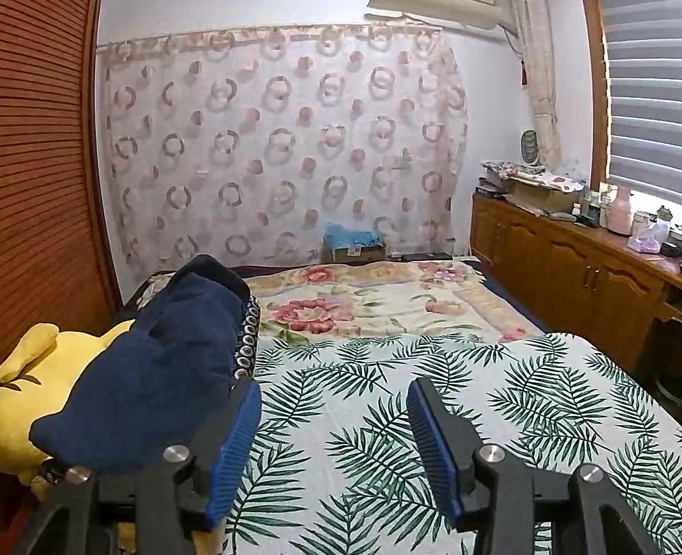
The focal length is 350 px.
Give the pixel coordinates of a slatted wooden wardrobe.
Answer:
(14,155)

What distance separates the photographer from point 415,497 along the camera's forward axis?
0.267 m

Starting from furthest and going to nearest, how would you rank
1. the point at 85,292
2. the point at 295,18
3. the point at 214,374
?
the point at 295,18, the point at 85,292, the point at 214,374

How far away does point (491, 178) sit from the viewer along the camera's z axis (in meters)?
2.047

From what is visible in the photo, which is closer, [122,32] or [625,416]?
[625,416]

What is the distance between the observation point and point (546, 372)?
42.4 cm

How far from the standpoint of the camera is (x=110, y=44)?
1433 mm

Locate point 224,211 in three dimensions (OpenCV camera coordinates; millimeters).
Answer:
(-684, -396, 1984)

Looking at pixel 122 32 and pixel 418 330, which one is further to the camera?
pixel 122 32

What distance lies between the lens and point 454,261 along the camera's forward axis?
1634mm

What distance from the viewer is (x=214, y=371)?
302 millimetres

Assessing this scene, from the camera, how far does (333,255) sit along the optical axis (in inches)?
80.06

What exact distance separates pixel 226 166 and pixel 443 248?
58.09 inches

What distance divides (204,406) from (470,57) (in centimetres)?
248.1

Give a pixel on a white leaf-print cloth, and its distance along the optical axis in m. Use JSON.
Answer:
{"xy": [357, 464], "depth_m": 0.307}

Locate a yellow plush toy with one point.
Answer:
(11, 407)

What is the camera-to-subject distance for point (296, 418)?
368 mm

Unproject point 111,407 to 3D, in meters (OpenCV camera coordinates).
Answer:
(-0.203, 0.112, 0.247)

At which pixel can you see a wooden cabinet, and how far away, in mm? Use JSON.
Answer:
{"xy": [568, 264], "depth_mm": 1453}

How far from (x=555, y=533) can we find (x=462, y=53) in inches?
98.94

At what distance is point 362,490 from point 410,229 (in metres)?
2.050

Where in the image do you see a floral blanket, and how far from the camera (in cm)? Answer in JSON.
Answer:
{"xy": [368, 298], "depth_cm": 128.7}
